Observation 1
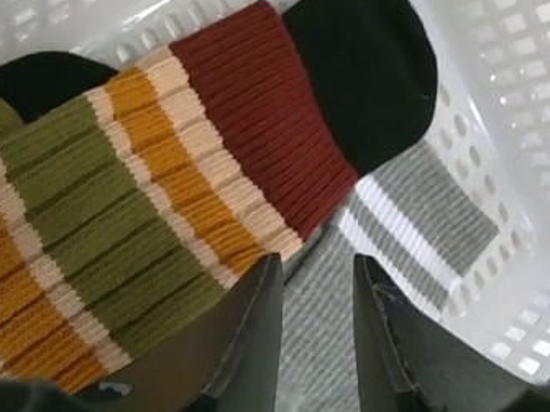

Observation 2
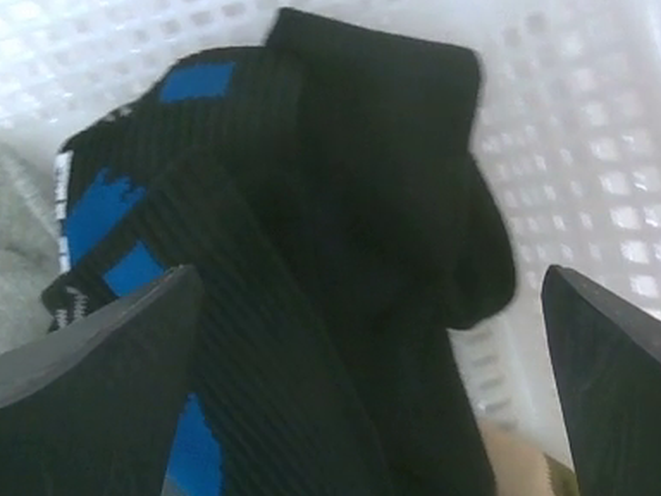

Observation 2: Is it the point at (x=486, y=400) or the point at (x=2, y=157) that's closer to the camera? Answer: The point at (x=2, y=157).
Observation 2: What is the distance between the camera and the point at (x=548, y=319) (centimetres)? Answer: 14.7 cm.
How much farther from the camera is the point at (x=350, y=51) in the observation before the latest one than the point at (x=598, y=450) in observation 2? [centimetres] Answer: 11.6 cm.
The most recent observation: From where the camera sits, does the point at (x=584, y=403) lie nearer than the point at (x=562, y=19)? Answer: Yes.
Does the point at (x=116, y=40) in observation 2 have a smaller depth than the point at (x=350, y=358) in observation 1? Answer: Yes.
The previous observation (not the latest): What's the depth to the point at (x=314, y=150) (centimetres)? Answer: 22.2 cm.
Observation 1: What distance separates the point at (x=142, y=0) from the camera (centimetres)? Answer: 20.9 cm.
